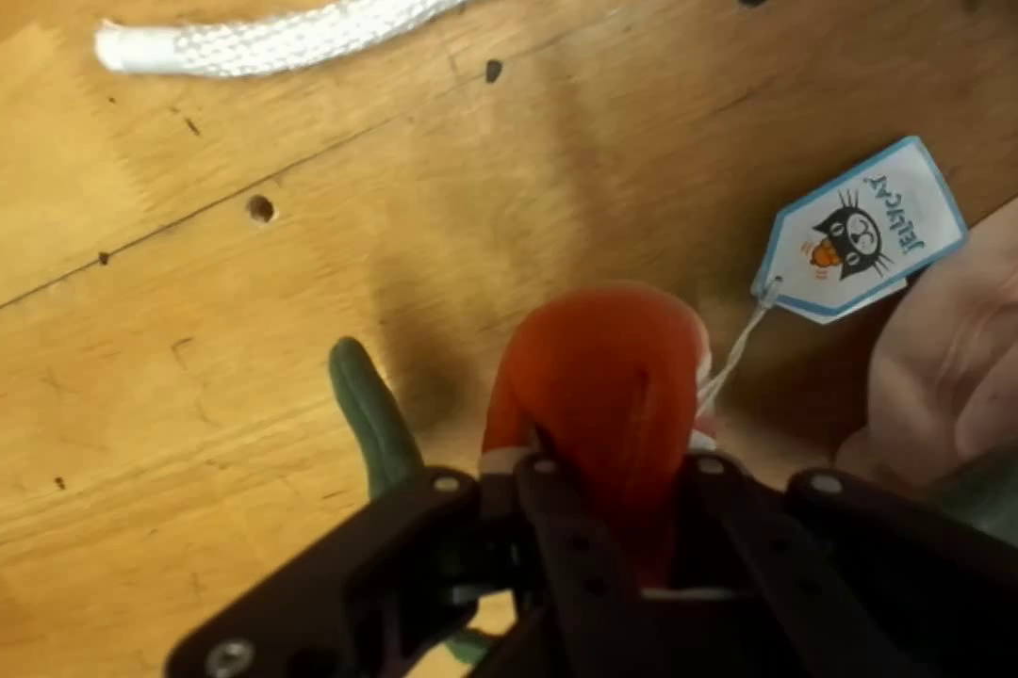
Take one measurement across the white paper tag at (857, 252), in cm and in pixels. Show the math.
True size ~ 3.5 cm
Edges: (819, 187), (884, 297)
Size in the image = sqrt((884 - 819)**2 + (297 - 187)**2) = 128 px
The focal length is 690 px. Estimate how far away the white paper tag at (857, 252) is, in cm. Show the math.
Distance = focal length * true size / size in the image = 690 * 3.5 / 128 = 18.9 cm
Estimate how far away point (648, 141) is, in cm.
19.3
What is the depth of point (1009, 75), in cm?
16.8
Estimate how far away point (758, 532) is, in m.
0.101
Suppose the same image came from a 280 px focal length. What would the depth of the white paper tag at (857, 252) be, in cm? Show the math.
Distance = focal length * true size / size in the image = 280 * 3.5 / 128 = 7.7 cm
